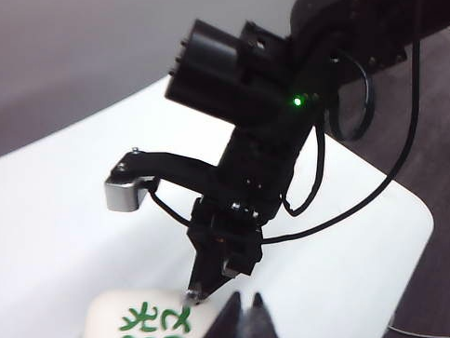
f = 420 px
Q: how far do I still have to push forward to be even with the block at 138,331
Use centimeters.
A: About 18.2 cm, forward only.
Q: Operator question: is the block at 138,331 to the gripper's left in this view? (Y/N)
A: Y.
